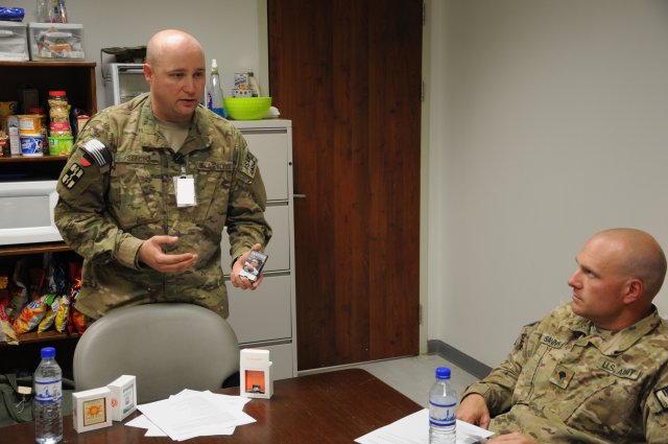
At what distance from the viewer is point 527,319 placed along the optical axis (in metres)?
3.92

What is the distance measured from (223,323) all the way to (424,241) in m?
2.63

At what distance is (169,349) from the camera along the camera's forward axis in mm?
2221

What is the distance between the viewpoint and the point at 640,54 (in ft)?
10.2

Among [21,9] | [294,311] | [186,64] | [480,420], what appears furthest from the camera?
[294,311]

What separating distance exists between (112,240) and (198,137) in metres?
0.47

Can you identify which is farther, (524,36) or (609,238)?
(524,36)

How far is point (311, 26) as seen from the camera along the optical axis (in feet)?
13.9

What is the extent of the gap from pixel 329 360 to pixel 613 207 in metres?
2.06

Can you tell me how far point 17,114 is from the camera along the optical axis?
3.62 meters

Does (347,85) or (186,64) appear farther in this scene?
(347,85)

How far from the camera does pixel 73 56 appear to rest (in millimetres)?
3455

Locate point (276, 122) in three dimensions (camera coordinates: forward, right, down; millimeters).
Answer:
(3834, -307, -525)

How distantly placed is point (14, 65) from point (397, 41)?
221 cm

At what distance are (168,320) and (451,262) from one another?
2.71 m

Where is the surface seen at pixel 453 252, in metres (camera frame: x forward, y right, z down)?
(4.61, 0.76, 0.19)

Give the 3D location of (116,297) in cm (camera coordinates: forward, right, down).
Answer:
(247, -74, 26)

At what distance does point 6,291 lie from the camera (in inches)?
142

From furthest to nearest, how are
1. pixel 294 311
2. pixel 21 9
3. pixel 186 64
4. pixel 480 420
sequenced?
pixel 294 311 → pixel 21 9 → pixel 186 64 → pixel 480 420

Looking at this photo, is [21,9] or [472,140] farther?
[472,140]

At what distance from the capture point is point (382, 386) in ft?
6.82

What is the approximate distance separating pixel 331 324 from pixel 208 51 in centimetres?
182

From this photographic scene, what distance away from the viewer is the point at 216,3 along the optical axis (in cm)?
409
